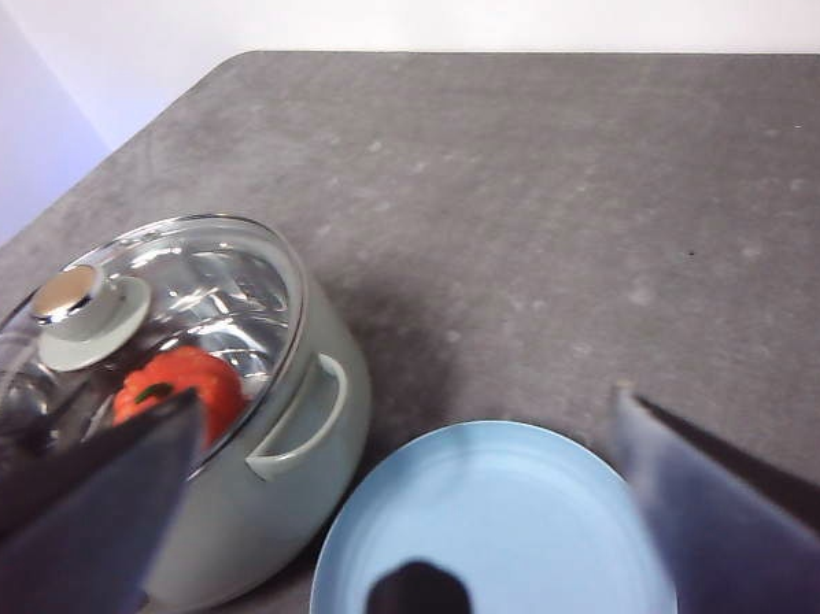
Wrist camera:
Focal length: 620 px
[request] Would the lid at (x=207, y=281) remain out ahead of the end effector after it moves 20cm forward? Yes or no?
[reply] yes
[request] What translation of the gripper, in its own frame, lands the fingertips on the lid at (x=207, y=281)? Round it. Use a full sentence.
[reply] Measured from the fingertips in the gripper frame, the lid at (x=207, y=281) lies 15cm left, 10cm down and 33cm forward.
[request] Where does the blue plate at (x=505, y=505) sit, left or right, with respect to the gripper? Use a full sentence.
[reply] With respect to the fingers, the blue plate at (x=505, y=505) is located on the right.
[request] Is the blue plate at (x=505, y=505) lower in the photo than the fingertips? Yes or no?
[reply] Yes.
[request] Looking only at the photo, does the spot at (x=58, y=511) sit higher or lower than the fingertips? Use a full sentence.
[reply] The spot at (x=58, y=511) is lower in the photo.
